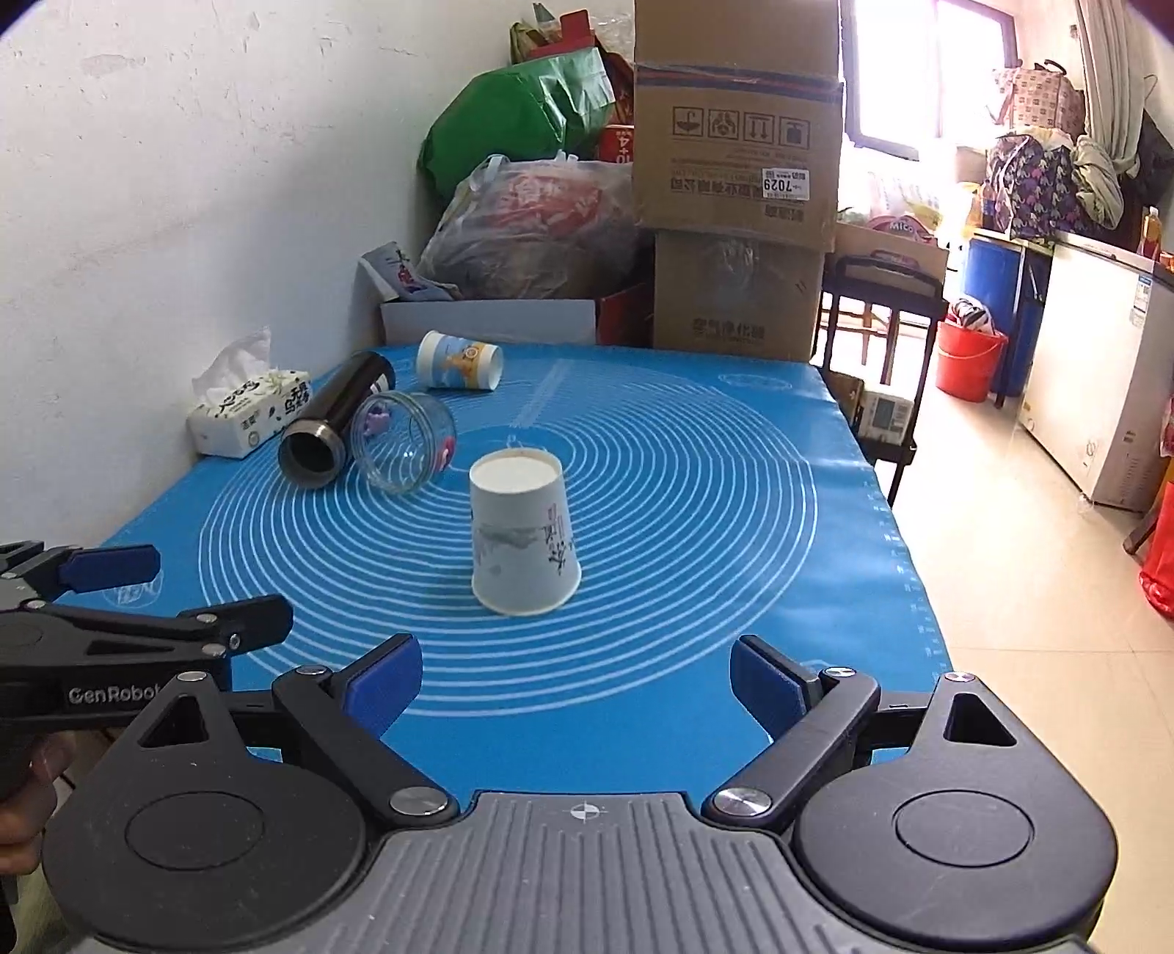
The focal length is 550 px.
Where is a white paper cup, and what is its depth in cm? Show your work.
Pixel: (527, 571)
Edge pixels: (523, 447), (527, 615)
Span in pixels = sqrt((527 - 523)**2 + (615 - 447)**2) = 168 px
True span ~ 9.7 cm
Depth = focal length * true span / span in pixels = 550 * 9.7 / 168 = 31.8 cm
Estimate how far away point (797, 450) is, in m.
0.488
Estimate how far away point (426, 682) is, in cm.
27.3
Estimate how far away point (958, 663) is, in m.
0.816
